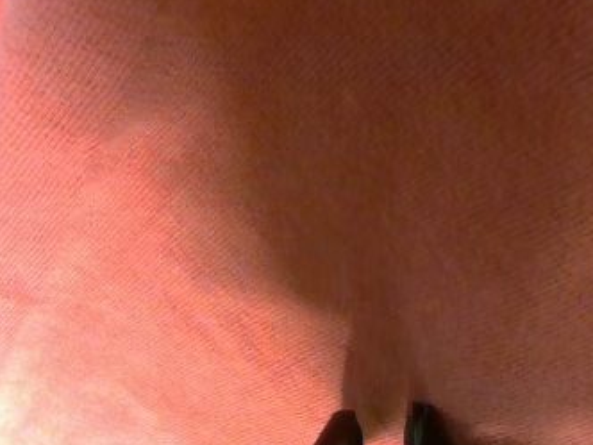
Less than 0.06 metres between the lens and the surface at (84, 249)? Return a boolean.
False

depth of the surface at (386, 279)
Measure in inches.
Approximately 3.3 inches.

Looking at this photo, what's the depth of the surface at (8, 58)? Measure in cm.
Somewhere near 9.3 centimetres.

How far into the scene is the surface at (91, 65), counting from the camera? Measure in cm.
The surface at (91, 65) sits about 8.9 centimetres away.

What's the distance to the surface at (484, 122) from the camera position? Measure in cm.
Somewhere near 6.6 centimetres.

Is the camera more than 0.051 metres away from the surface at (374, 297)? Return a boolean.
True

